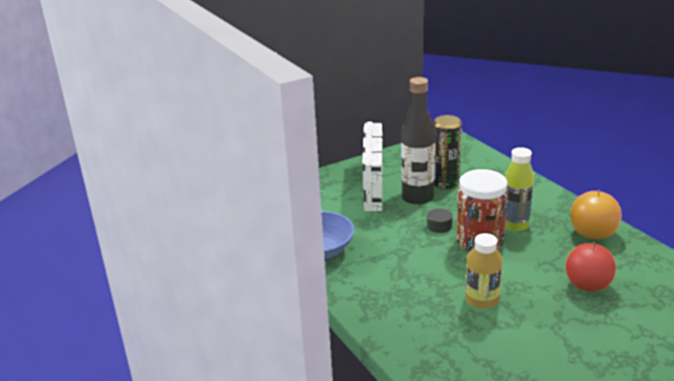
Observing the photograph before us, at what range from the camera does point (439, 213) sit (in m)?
1.274

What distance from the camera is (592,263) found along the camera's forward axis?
1.066m

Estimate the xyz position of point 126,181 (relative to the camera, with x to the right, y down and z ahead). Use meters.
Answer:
(-0.257, -0.011, 0.910)

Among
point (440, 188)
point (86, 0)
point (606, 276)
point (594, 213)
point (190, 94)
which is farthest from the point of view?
point (440, 188)

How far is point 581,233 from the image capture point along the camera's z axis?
1212mm

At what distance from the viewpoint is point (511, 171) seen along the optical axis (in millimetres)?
1218

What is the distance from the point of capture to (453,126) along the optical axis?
4.359 feet

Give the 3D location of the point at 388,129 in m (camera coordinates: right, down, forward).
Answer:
(0.123, -0.143, 1.727)

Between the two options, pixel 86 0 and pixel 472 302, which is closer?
pixel 86 0

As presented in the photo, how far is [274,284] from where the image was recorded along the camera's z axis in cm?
51.0

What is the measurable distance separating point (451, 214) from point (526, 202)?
0.129 metres

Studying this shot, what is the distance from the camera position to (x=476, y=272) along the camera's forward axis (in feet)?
3.460

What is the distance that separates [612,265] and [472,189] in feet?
0.779

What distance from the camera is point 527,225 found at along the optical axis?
126.2 cm

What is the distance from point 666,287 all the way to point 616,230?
0.442 feet

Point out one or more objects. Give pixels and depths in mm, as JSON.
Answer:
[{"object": "can", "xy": [447, 152], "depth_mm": 1351}, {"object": "bottle", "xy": [484, 273], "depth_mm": 1050}]

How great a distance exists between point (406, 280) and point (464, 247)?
0.126m
